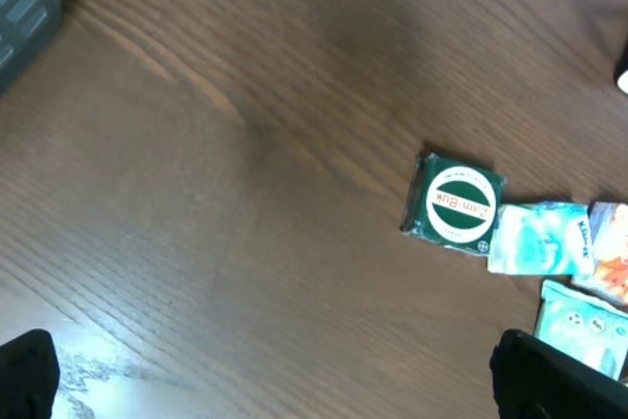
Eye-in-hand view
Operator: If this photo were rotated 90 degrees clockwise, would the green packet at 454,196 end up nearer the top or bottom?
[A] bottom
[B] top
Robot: A
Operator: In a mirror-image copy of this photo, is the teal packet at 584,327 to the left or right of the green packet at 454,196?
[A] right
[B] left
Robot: B
